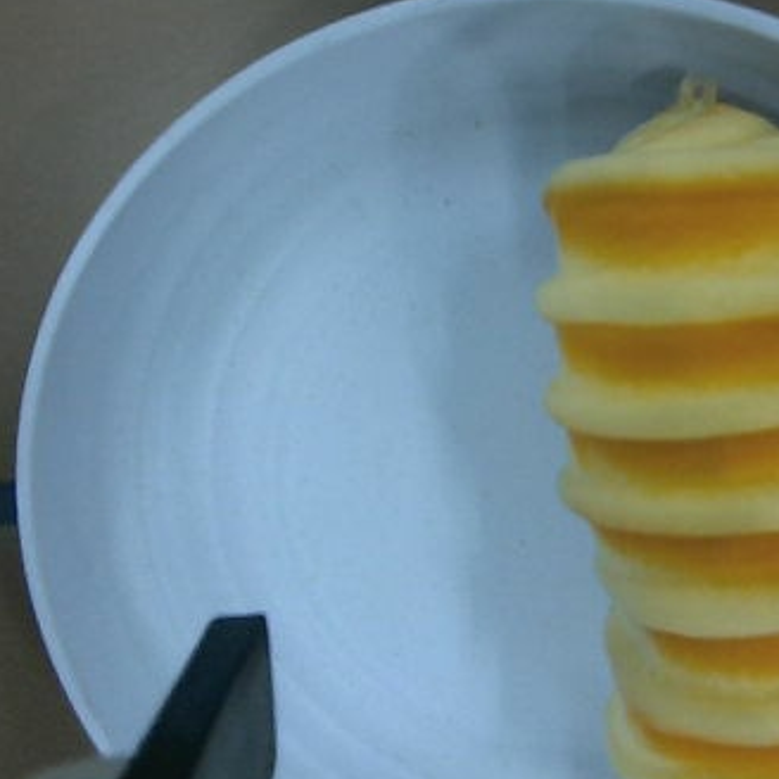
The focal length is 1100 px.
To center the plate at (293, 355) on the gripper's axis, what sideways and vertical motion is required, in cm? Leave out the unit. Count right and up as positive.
(-6, 3)
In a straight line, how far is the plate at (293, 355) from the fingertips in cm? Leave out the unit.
9
